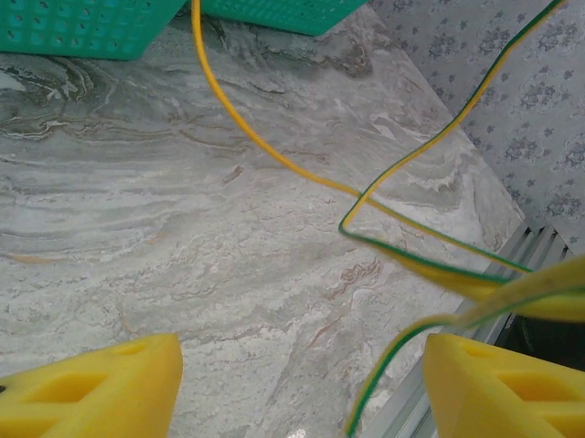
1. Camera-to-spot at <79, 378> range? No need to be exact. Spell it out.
seven centimetres
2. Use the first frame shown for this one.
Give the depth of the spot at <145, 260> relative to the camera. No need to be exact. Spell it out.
twenty centimetres
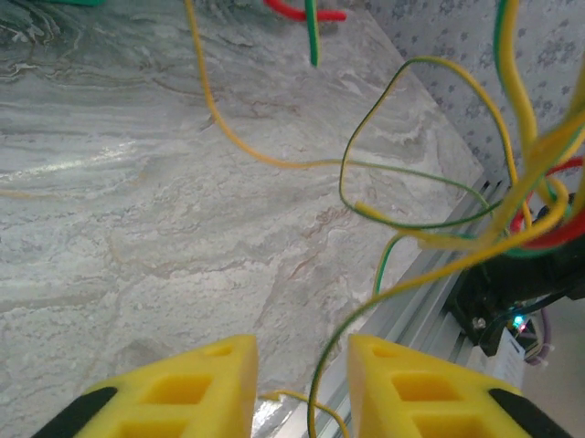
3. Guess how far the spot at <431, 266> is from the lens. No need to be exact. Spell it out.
thirty-seven centimetres
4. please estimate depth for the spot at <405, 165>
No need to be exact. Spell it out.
forty-four centimetres
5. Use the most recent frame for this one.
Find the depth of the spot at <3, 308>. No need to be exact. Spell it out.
fifteen centimetres
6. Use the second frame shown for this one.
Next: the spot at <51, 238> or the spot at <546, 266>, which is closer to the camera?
the spot at <51, 238>
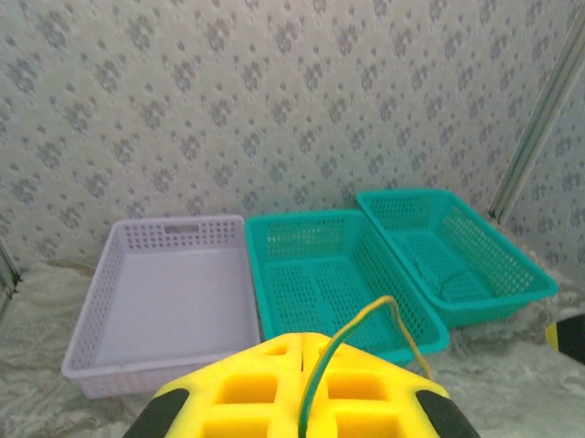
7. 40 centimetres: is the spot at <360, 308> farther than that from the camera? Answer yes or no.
yes
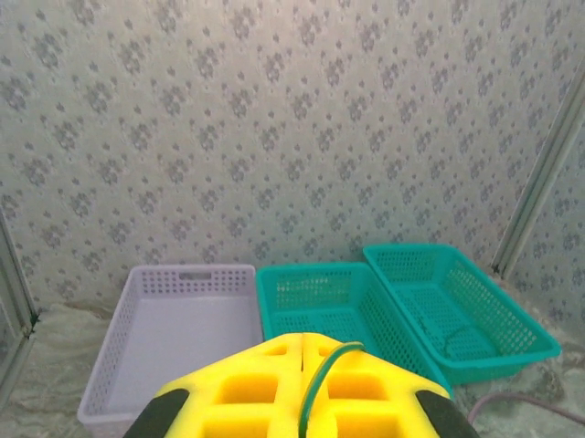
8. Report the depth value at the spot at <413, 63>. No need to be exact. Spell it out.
seventy centimetres
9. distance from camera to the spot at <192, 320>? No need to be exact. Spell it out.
seventy-three centimetres
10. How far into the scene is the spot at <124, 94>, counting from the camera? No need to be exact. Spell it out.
fifty-nine centimetres
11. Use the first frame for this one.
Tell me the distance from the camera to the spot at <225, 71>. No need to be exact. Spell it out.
thirty-two centimetres
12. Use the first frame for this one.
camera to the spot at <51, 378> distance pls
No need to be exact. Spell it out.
seven centimetres
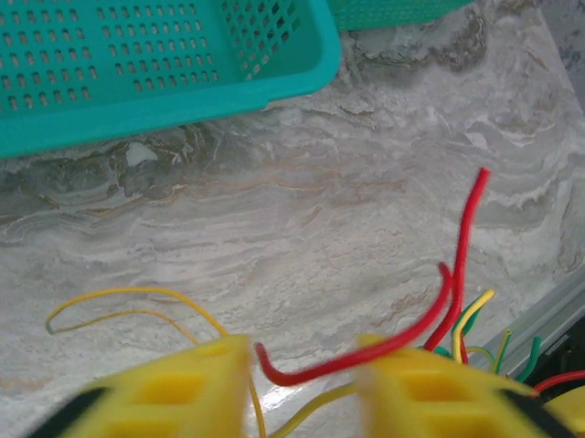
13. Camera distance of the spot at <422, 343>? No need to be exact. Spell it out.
thirty-four centimetres
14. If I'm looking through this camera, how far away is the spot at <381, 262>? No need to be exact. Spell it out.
thirty-four centimetres
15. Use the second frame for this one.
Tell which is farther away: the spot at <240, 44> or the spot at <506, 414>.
the spot at <240, 44>
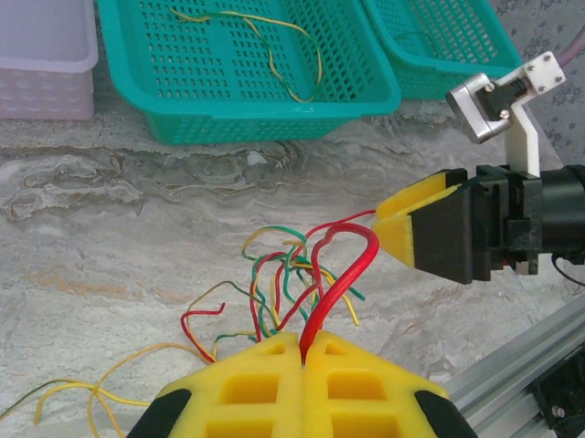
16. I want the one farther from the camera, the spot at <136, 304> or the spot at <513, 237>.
the spot at <136, 304>
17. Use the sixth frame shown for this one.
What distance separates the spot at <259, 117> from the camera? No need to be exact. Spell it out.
twenty-eight centimetres
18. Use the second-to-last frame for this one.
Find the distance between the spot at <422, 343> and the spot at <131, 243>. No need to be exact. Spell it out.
twenty-seven centimetres
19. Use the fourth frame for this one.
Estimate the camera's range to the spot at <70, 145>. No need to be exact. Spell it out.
sixty-one centimetres
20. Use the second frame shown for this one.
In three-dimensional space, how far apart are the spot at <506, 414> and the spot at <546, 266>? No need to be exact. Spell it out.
thirty-five centimetres
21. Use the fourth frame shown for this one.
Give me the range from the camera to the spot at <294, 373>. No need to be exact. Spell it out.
seven centimetres
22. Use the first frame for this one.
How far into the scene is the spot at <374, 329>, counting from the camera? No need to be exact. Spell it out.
twenty-seven centimetres
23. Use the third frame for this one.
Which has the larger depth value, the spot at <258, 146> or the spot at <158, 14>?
the spot at <258, 146>
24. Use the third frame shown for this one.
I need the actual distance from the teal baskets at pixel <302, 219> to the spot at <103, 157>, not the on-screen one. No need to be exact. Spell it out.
thirty-eight centimetres
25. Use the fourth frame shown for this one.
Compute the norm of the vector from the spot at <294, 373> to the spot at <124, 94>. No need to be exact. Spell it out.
sixty-four centimetres
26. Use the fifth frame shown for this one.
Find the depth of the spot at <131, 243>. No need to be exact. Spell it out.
twenty-six centimetres
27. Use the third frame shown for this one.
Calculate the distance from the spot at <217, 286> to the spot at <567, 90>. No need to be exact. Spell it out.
ninety centimetres
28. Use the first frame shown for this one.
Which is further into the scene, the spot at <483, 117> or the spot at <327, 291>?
the spot at <483, 117>
